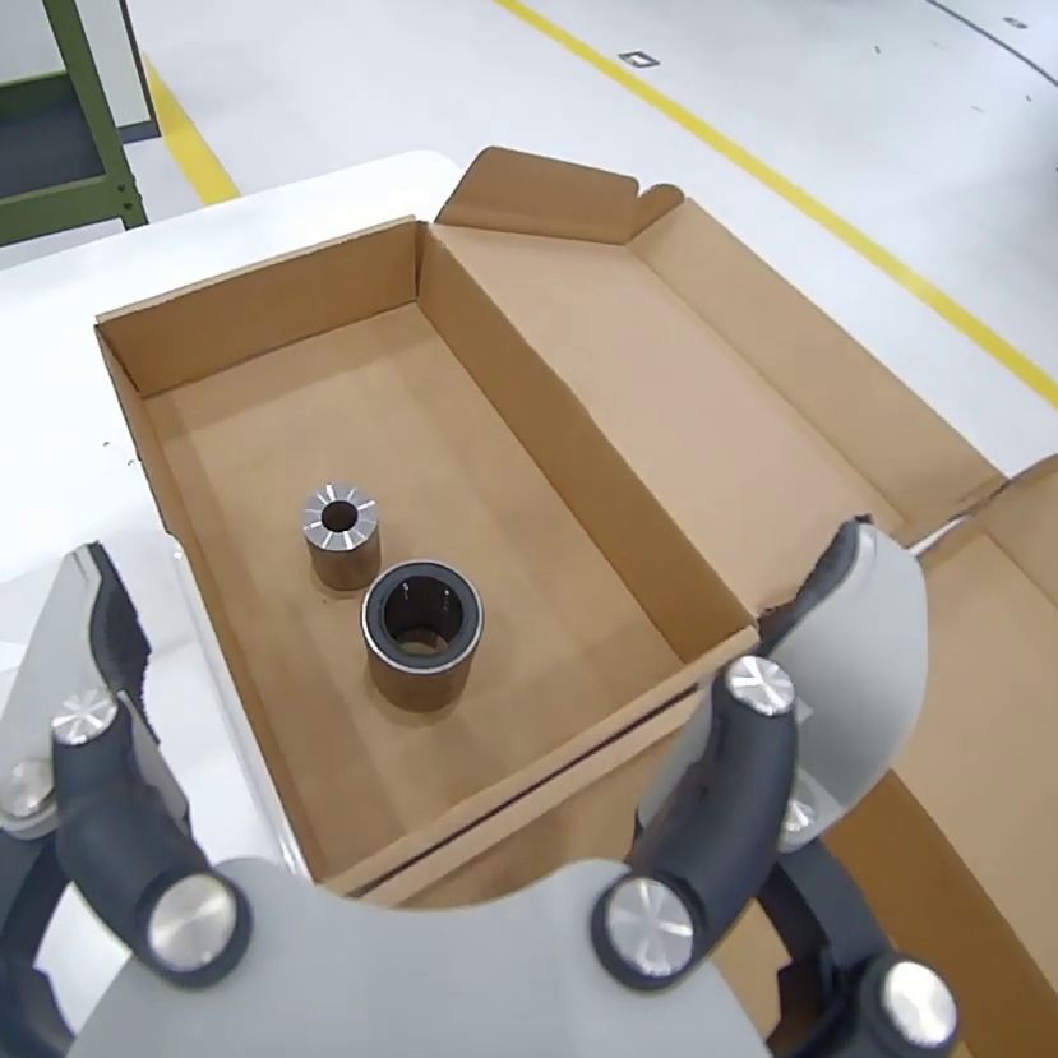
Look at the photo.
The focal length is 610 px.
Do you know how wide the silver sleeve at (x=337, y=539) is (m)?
0.035

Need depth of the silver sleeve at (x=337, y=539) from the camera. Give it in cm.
29.0

